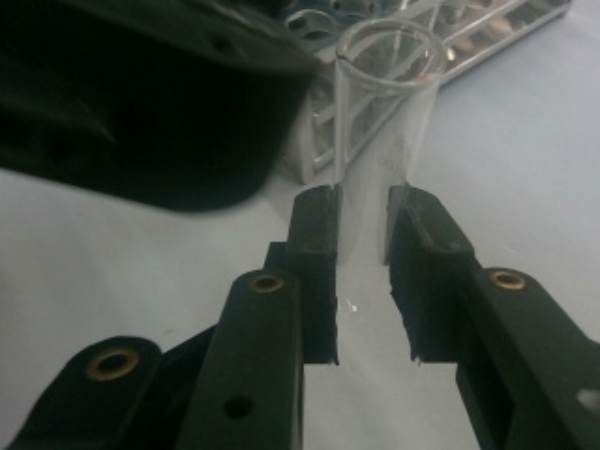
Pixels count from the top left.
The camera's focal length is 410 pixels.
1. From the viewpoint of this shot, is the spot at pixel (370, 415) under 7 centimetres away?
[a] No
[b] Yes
a
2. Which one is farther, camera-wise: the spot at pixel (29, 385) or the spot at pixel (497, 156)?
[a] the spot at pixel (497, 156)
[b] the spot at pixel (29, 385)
a
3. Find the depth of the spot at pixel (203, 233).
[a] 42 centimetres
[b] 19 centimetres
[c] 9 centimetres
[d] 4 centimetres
b
